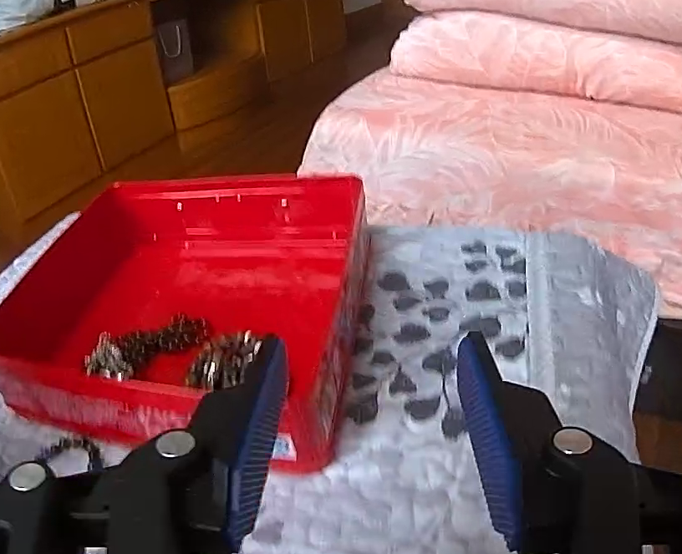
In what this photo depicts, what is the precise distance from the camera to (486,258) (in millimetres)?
407

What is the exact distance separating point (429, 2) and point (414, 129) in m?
0.282

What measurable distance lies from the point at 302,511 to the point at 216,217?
0.922 feet

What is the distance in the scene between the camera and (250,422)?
8.9 centimetres

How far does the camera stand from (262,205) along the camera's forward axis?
438 mm

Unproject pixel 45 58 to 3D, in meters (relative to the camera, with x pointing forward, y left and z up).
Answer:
(1.372, 0.985, 0.678)

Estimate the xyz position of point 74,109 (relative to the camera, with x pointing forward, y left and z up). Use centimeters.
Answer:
(153.5, 92.9, 54.8)

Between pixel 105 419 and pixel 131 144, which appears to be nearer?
pixel 105 419

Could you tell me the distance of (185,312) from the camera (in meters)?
0.401

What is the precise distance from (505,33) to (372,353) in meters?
0.702

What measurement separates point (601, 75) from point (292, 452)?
2.603ft

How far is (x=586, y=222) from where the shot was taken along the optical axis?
2.183 ft

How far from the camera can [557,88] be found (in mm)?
797

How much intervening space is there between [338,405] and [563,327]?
166 millimetres

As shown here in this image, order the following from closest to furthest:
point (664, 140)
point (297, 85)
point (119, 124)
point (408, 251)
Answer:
point (408, 251), point (664, 140), point (119, 124), point (297, 85)

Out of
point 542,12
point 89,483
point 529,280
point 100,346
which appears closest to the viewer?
point 89,483

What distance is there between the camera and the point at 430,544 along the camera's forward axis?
0.232 meters

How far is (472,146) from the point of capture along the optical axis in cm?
73.4

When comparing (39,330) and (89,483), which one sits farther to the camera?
(39,330)

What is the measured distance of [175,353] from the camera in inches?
14.14

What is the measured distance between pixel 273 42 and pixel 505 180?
6.481 ft

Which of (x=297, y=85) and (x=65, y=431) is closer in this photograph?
(x=65, y=431)

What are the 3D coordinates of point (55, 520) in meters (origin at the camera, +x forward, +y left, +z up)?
(0.064, 0.044, -0.039)
